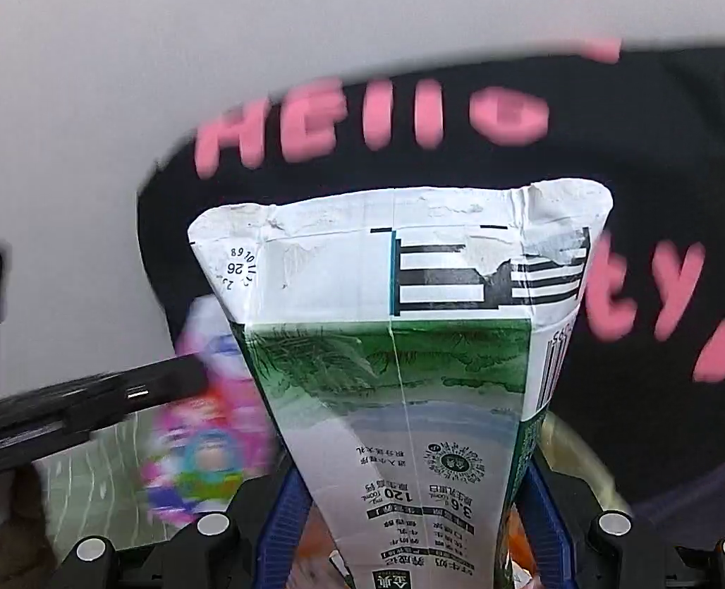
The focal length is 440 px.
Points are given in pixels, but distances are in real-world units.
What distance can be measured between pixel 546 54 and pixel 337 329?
14.61 inches

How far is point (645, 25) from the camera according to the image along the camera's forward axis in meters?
0.330

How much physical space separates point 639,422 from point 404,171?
0.297 m

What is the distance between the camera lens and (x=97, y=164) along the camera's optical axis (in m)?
0.346

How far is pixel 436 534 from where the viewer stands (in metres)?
0.099

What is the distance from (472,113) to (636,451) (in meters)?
0.334

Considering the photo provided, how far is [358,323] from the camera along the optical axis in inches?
2.69

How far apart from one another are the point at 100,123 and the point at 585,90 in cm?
41.9

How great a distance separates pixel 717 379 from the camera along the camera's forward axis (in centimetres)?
32.0

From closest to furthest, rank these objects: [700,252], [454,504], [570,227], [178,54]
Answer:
1. [570,227]
2. [454,504]
3. [700,252]
4. [178,54]

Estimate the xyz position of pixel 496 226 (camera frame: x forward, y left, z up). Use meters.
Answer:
(0.066, -0.021, 0.011)

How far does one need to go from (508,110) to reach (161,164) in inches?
10.95

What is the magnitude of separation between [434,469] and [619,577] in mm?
44

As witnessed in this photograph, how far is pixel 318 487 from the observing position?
9.6 cm

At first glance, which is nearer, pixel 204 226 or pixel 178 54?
pixel 204 226

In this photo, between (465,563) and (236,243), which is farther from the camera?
(465,563)

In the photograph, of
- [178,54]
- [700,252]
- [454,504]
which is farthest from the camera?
[178,54]

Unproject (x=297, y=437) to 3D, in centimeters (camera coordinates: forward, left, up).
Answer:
(8.8, 1.4, -3.0)

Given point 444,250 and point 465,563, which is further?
point 465,563

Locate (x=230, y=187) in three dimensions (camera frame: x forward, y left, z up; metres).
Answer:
(0.311, 0.099, 0.081)

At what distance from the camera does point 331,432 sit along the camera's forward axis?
85 mm

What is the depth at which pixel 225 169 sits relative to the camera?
31.2cm

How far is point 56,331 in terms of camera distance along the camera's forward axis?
1.346 ft
